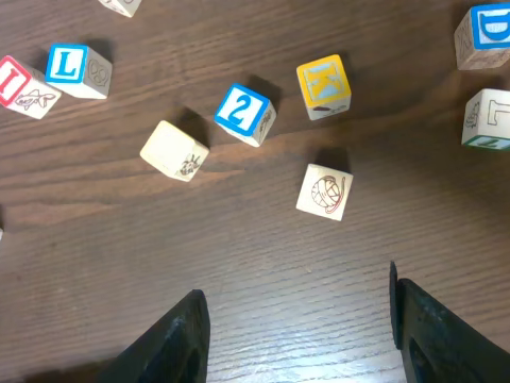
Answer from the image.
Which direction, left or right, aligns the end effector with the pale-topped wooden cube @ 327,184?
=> right
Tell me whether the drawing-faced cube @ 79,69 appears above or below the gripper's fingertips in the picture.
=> above
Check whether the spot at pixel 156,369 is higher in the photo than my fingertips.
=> no
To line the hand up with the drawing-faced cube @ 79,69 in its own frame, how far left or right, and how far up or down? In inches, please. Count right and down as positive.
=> (-6.1, -1.9)
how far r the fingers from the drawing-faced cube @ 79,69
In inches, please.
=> 9.8
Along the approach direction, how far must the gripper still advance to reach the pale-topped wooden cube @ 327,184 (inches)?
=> 5.2
